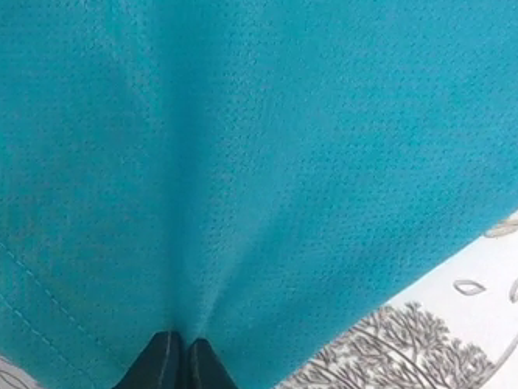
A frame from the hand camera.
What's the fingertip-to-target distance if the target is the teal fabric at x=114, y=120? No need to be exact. It measures 6 cm.
